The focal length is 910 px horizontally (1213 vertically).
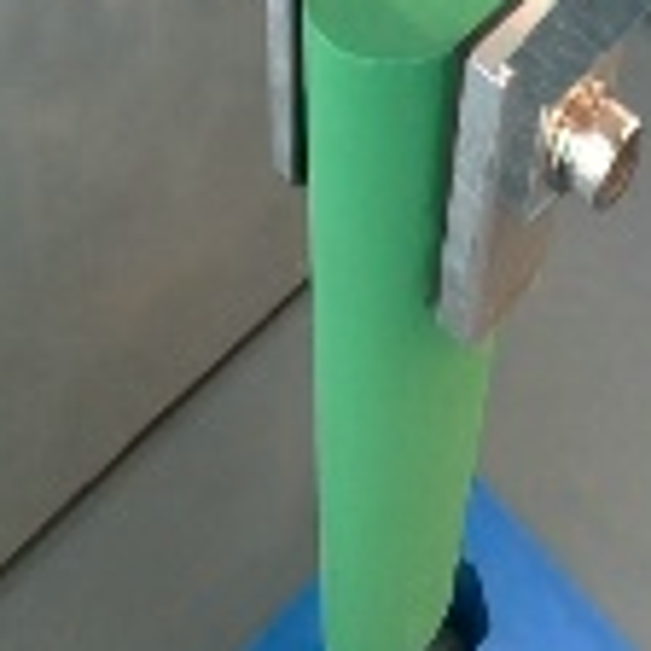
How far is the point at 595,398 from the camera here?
0.474 meters

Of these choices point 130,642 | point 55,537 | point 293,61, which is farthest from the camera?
point 55,537

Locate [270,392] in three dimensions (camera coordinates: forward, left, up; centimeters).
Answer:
(48.4, 2.9, -2.7)

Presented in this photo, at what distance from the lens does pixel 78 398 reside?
1.475 feet

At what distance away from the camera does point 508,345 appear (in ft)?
1.620

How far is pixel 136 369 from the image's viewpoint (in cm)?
46.5

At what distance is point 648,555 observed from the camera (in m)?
0.428

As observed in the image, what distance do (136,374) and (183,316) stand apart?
0.110 ft

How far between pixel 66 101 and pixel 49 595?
0.584 feet

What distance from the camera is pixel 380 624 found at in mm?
213

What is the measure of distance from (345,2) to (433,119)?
0.017 meters

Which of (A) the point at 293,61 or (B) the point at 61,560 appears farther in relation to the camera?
(B) the point at 61,560

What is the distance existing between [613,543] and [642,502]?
0.025 meters

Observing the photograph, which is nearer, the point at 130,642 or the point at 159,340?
the point at 130,642

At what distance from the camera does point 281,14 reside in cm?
13.9

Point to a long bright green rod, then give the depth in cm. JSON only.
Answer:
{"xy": [392, 340], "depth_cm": 15.1}

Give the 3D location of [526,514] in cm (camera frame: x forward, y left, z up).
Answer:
(44.1, -9.8, -7.0)

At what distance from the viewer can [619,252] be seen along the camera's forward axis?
1.718 ft
